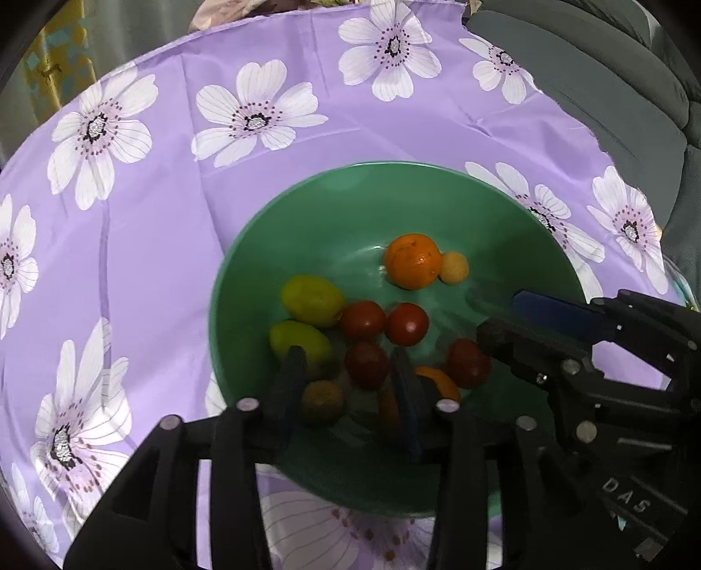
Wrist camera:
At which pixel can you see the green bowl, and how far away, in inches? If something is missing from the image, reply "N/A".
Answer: (332,205), 7.3 inches
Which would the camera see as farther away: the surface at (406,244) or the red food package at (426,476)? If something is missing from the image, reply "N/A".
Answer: N/A
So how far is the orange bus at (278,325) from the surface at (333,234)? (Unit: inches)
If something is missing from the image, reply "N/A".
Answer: N/A
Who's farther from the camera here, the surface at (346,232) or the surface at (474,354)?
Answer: The surface at (346,232).
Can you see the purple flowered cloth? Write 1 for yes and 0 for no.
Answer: 1
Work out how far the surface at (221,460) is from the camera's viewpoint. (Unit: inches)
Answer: Around 2.0 inches.
